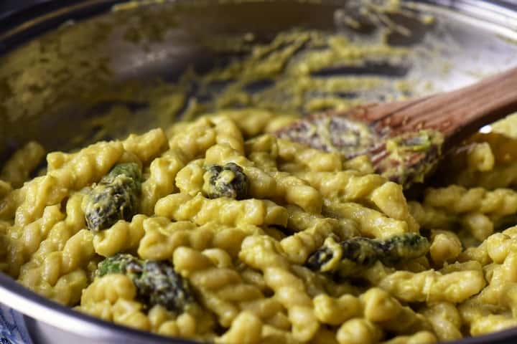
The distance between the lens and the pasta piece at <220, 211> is 34.5 centimeters.
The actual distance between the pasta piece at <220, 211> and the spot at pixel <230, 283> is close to 3.3 centimeters.
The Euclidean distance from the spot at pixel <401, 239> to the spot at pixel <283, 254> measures 4.3 centimeters.
